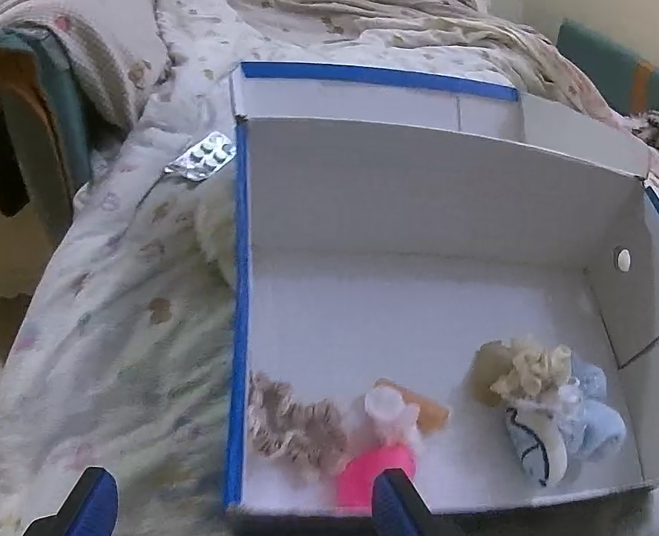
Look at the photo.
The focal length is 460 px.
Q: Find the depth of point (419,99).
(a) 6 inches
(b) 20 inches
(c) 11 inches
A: (b) 20 inches
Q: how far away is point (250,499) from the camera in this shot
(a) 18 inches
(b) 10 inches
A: (b) 10 inches
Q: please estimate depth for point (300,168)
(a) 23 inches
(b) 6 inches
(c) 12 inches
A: (c) 12 inches
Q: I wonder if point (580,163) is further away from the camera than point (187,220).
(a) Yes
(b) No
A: (b) No
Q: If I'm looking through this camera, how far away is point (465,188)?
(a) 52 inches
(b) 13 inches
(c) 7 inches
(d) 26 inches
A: (b) 13 inches
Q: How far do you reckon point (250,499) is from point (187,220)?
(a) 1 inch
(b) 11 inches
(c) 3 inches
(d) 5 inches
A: (b) 11 inches
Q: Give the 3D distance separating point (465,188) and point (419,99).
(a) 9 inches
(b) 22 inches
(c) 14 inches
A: (a) 9 inches
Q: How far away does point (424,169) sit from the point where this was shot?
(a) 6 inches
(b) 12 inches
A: (b) 12 inches
